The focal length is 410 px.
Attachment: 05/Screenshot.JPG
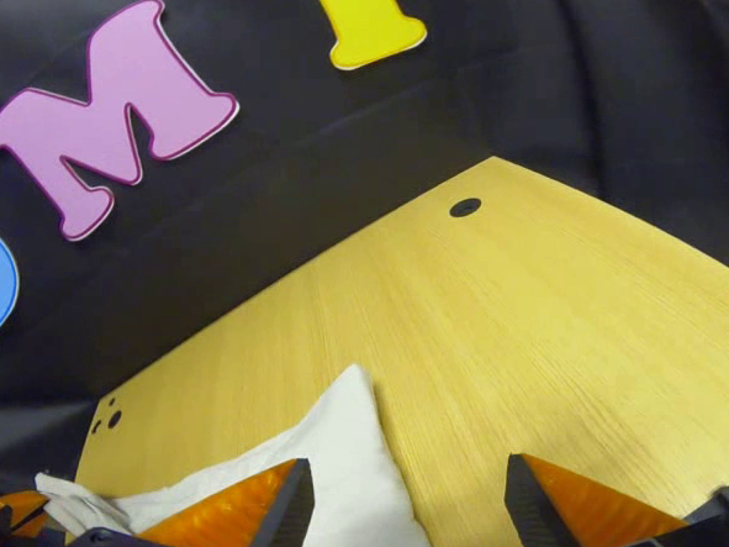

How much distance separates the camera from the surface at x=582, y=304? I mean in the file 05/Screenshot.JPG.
34.5 cm
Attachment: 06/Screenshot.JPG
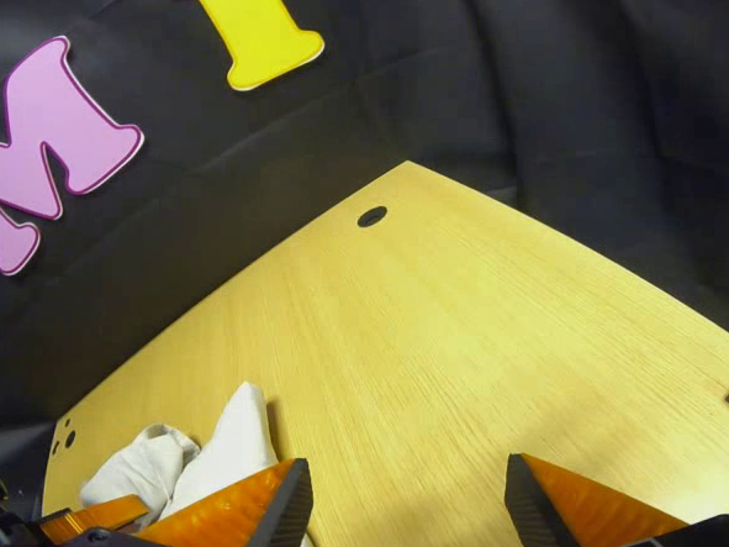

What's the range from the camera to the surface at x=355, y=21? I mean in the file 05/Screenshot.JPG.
44.8 cm
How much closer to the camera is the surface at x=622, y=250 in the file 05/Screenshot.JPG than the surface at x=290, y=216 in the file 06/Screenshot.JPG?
30.1 cm
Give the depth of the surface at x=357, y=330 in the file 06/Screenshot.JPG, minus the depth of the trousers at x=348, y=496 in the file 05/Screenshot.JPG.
15.4 cm
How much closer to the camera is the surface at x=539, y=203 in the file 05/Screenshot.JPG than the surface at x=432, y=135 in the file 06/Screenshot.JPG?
16.6 cm
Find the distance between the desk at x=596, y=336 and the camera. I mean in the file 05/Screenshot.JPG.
30.9 cm
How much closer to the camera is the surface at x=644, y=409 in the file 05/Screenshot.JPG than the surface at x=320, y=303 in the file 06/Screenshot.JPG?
27.4 cm
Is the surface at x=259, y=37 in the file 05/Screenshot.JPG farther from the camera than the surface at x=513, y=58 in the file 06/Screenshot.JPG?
No
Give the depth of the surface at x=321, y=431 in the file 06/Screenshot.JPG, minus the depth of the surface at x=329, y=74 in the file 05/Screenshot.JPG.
-14.1 cm
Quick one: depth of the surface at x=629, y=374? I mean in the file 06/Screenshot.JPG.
23.8 cm
